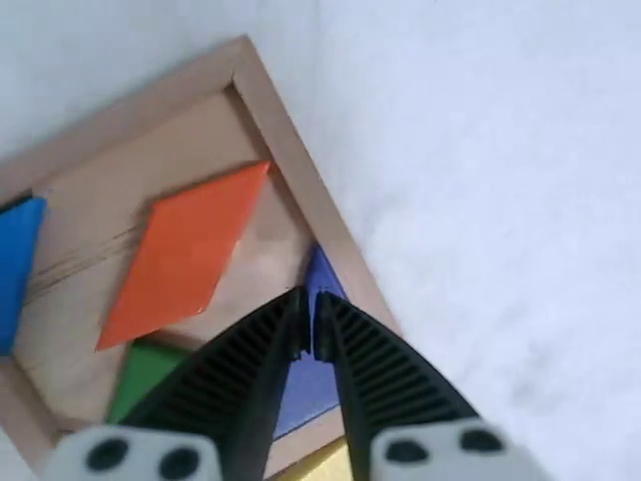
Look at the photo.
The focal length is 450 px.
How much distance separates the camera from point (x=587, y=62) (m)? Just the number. 0.142
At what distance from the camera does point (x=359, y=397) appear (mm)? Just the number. 89
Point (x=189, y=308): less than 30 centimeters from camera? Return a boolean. true
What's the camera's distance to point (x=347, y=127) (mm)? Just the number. 138
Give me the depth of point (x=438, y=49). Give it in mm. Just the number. 137
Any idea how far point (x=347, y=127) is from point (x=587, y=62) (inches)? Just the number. 3.1
